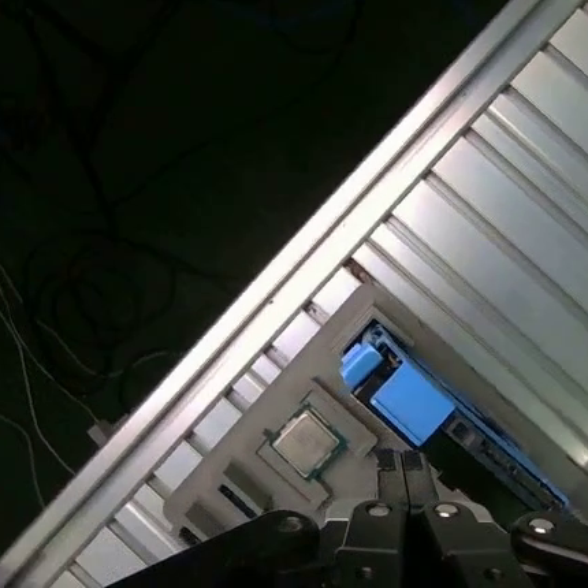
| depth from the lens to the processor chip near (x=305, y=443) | 34 centimeters |
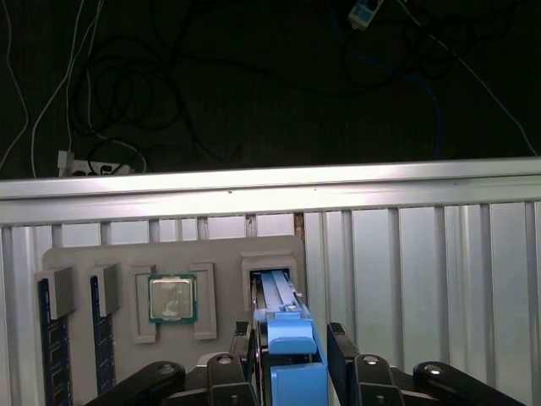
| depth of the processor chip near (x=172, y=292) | 25 centimeters |
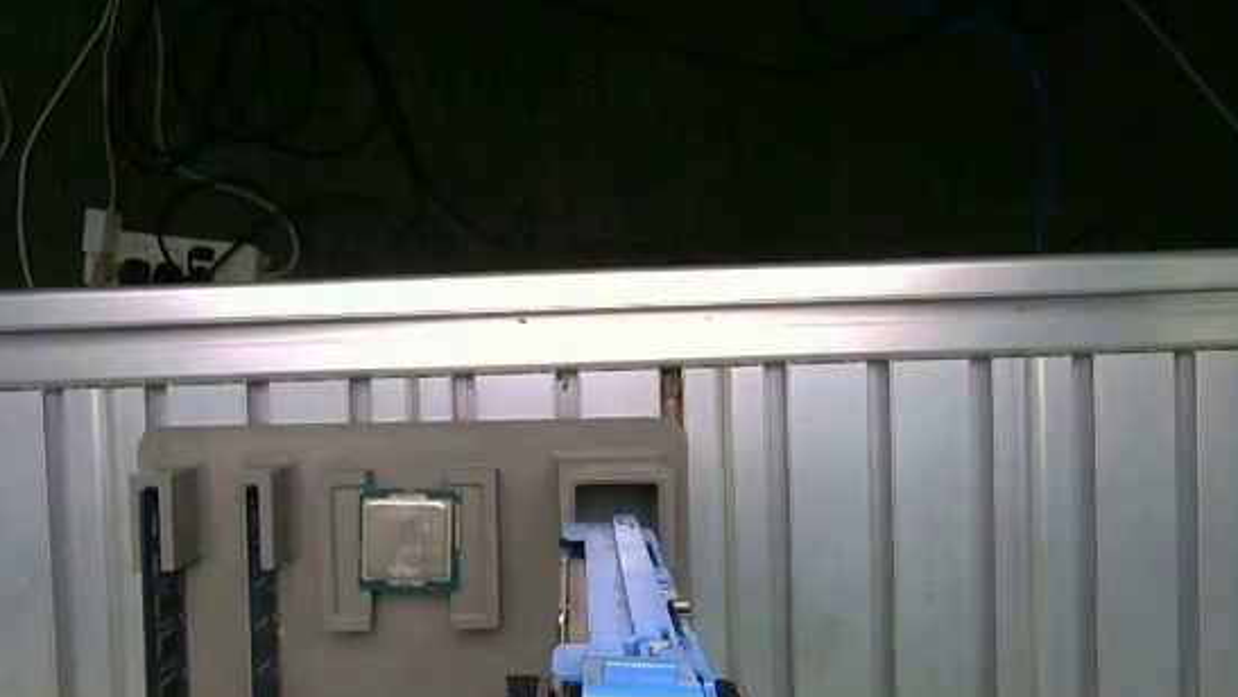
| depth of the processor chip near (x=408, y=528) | 33 centimeters |
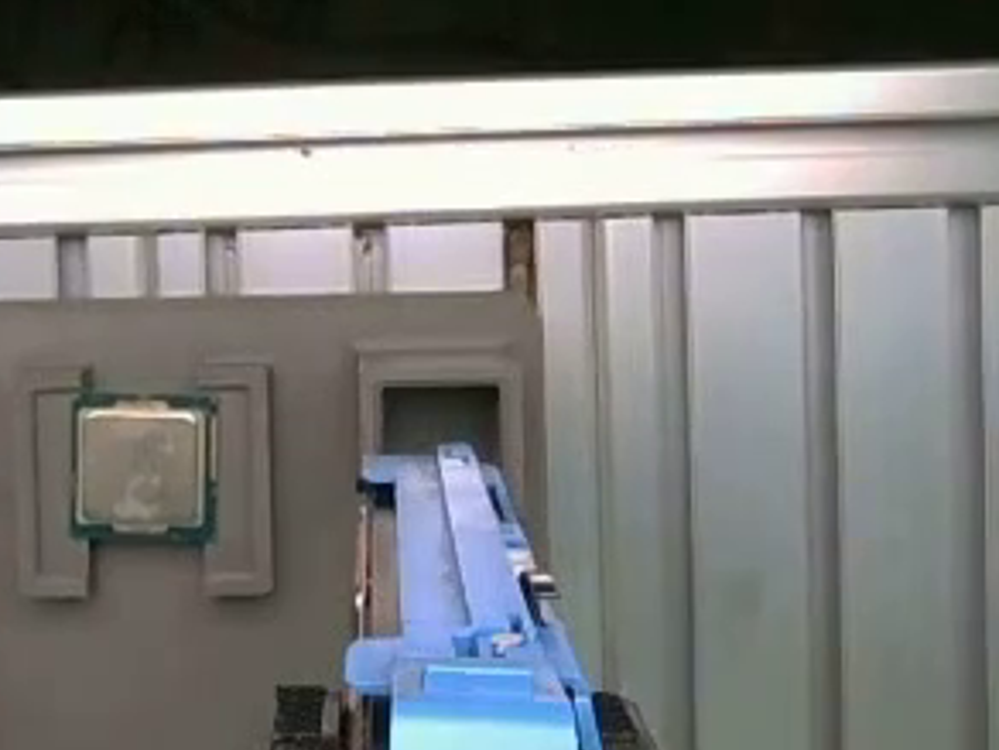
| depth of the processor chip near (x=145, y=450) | 34 centimeters |
